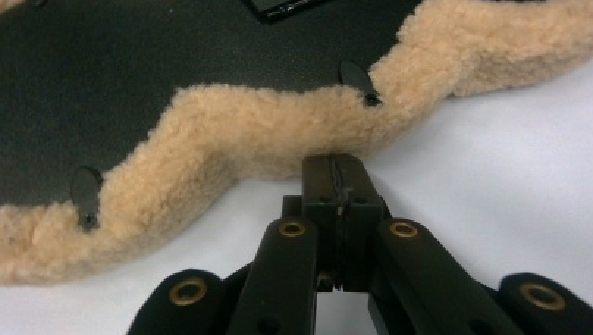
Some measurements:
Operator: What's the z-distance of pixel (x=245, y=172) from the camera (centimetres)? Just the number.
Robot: 11.2
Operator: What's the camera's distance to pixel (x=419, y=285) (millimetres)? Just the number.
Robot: 55
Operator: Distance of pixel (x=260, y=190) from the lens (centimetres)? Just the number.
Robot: 11.6
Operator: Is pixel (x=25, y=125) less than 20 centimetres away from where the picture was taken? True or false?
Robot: True.
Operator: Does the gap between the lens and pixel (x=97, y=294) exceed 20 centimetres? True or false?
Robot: False.
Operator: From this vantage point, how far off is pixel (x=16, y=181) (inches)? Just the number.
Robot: 3.9
